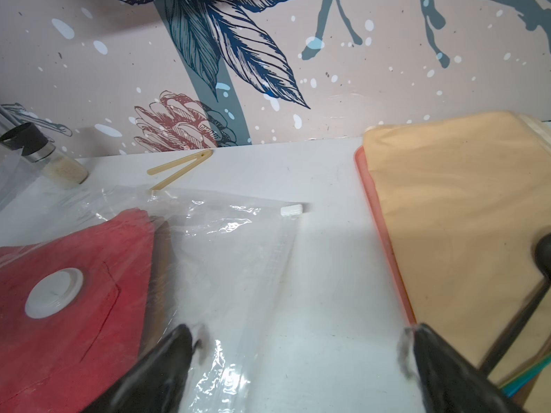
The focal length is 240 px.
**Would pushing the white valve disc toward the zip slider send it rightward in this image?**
yes

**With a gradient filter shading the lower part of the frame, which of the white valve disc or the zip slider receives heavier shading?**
the white valve disc

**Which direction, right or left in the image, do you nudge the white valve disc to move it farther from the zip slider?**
left

